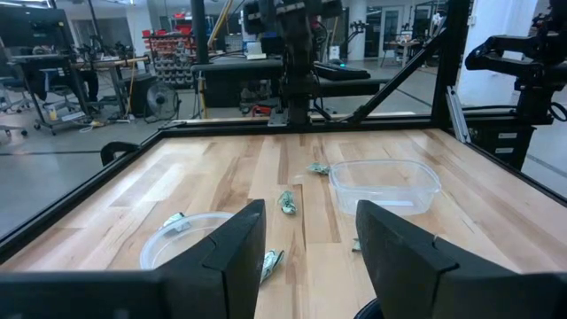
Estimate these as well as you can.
sideways offset of the green scrap seen at 286,198 from fingertips: 0.01 metres to the left
lateral gap from the jaws to the small tub seen at 399,184: 0.17 metres to the right
gripper approach distance the green scrap seen at 286,198: 0.28 metres
approach-axis distance from the gripper tips to the small tub seen at 399,184: 0.33 metres
